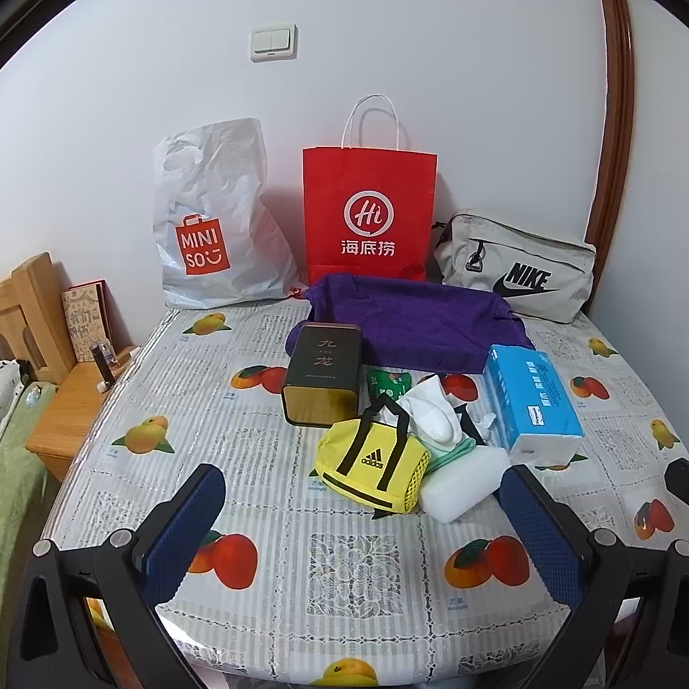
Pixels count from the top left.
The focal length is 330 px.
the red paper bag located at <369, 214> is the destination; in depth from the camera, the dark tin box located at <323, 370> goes farther
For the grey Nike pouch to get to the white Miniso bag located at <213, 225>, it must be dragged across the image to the left.
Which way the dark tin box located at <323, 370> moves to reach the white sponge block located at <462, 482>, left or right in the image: right.
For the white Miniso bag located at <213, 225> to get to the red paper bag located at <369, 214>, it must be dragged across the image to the right.
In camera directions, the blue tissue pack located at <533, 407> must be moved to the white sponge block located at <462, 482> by 98 mm to the left, 58 mm down and 57 mm back.
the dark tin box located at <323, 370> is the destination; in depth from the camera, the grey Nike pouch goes closer
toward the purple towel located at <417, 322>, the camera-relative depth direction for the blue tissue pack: farther
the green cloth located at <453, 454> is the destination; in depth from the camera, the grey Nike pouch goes closer
